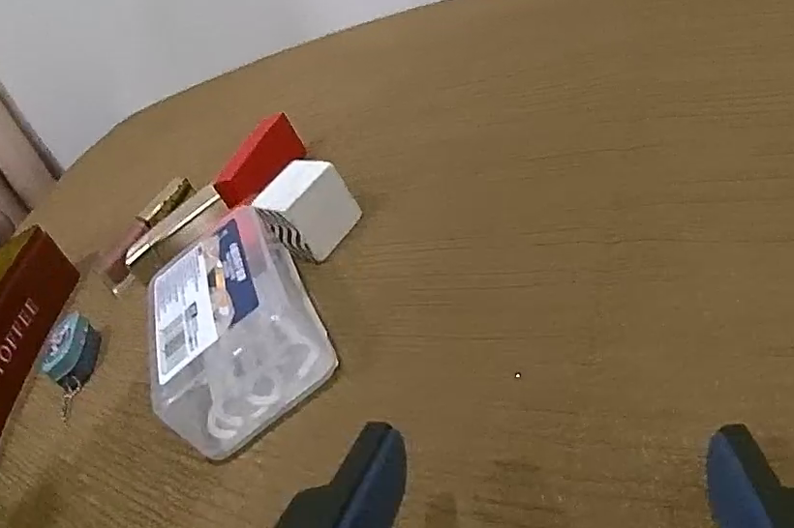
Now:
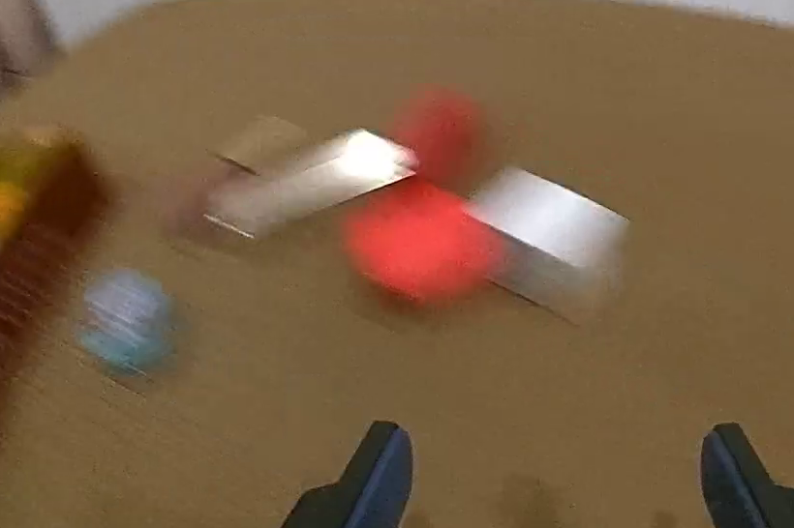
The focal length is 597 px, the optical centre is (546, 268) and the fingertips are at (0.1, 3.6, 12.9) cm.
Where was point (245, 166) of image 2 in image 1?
[151, 221]
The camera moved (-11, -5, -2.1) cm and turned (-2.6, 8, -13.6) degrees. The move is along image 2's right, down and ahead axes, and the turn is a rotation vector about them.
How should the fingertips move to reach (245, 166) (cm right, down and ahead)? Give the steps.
In image 1: (151, 221)
Lens distortion: too large to triangulate
Depth by eye ≈ 30.5 cm
Right of the camera ≈ -17.1 cm
Down from the camera ≈ -5.8 cm
From the fingertips = (right, down, depth) - fingertips = (-17.1, -5.8, 30.5) - (0.1, 3.6, 12.9) = (-17.2, -9.4, 17.6) cm
Between the fingers? no
